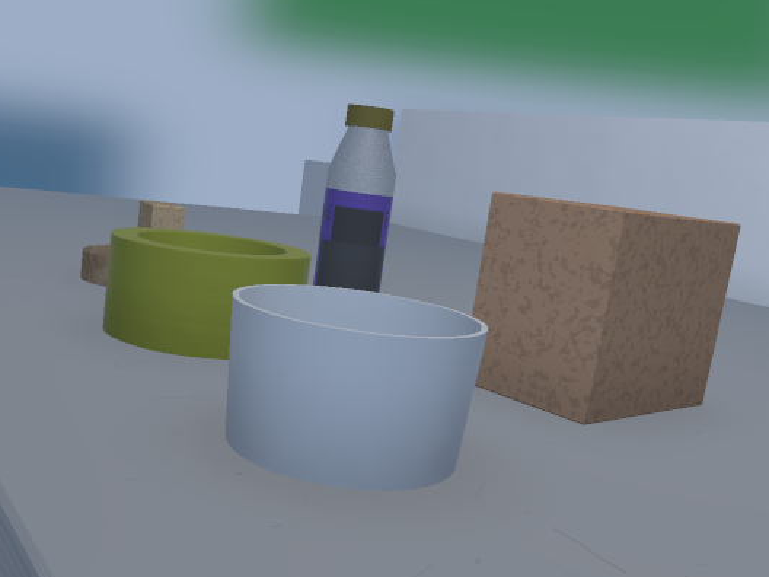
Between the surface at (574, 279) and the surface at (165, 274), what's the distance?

Roughly 18cm.

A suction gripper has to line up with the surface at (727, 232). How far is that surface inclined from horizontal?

Roughly 89°.

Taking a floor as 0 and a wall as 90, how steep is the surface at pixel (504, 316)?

Roughly 90°.

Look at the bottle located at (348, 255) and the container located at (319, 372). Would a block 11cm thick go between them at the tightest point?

Yes.

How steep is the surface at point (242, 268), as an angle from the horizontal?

Roughly 90°.

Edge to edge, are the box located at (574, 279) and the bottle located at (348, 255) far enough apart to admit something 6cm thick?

Yes.

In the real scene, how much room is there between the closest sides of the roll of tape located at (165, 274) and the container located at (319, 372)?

Roughly 7cm.

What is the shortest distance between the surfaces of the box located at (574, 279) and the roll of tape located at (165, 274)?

Roughly 8cm.

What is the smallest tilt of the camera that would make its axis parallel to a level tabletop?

Roughly 8°.

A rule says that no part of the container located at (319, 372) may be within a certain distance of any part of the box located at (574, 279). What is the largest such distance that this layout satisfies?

Roughly 8cm.

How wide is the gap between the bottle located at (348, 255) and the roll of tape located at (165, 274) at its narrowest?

Roughly 8cm.

